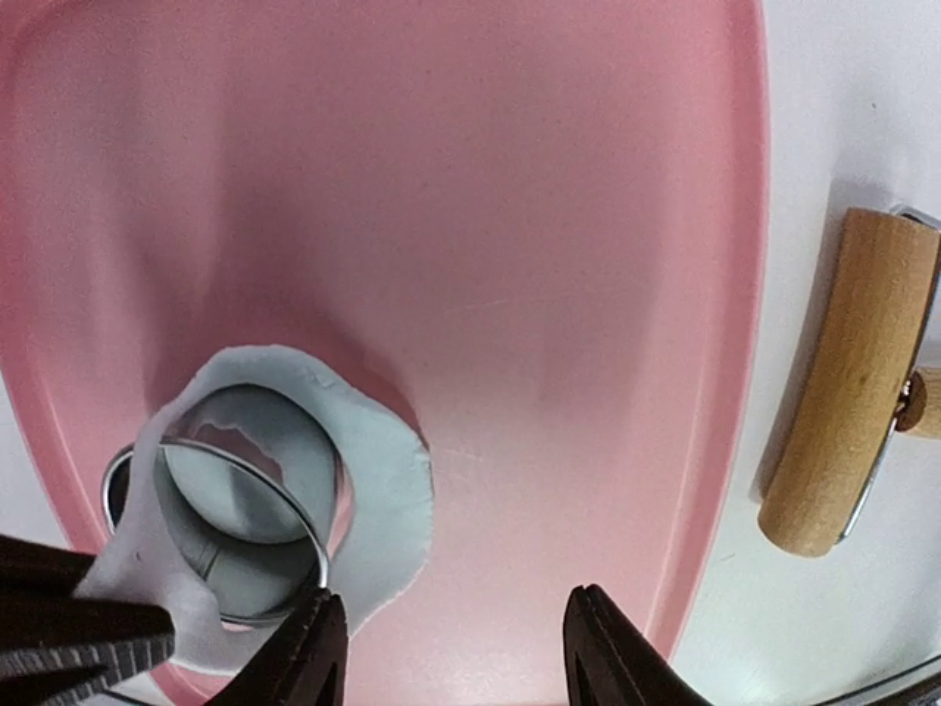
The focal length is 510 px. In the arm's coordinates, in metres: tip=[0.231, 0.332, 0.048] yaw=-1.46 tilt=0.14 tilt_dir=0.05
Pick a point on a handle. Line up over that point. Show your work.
Handle: pixel (887, 264)
Going straight down, the gripper lands at: (465, 477)
Gap right in the image: about 0.111 m
Gap up in the image: about 0.069 m
Image right, in the arm's axes = (cos(yaw), sin(yaw)) = (cos(-1.46), sin(-1.46)) = (0.111, -0.994)
Image up, in the arm's axes = (-sin(yaw), cos(yaw)) = (0.994, 0.111)
Move = gap right * image right + gap up * image up = 0.111 * (0.111, -0.994) + 0.069 * (0.994, 0.111) = (0.081, -0.103) m
Goal = tip + move = (0.231, 0.332) + (0.081, -0.103) = (0.312, 0.229) m
Distance to move = sqrt(0.081^2 + (-0.103)^2) = 0.131 m
Lined up already (within 0.02 m)? 0.131 >= 0.02, so no
